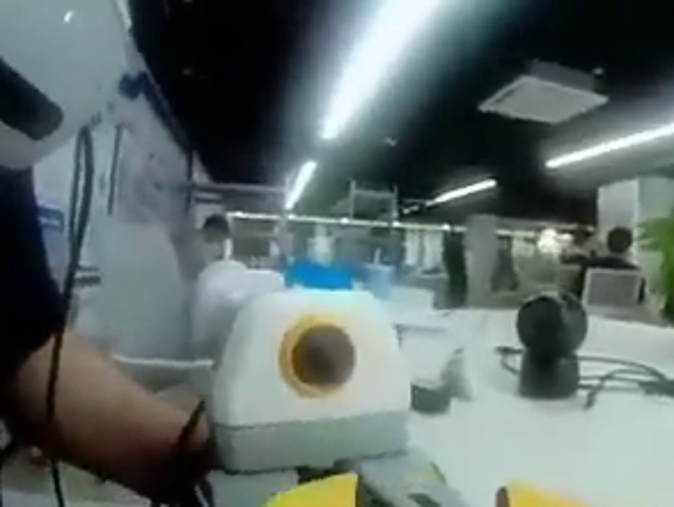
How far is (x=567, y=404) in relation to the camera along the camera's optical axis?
511 millimetres

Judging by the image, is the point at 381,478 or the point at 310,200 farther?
the point at 310,200

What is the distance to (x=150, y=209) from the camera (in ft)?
13.043

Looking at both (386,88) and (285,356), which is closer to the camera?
(285,356)

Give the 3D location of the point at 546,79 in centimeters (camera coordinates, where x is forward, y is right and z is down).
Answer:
(320.8, 151.6, -132.4)

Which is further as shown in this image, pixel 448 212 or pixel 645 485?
pixel 448 212

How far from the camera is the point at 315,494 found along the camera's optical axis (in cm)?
9.6

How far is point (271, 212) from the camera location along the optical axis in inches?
215.37

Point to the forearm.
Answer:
(106,416)

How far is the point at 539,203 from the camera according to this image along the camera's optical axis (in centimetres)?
503.0

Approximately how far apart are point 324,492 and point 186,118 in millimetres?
5212

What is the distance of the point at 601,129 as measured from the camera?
155.42 inches

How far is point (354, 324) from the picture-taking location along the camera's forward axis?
18.6cm

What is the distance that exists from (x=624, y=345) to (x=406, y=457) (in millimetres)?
924

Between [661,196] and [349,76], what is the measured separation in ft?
10.461

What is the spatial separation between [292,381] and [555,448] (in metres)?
0.327

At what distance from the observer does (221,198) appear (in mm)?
5434

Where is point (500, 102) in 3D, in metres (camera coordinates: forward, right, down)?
(3.764, 1.337, -1.286)
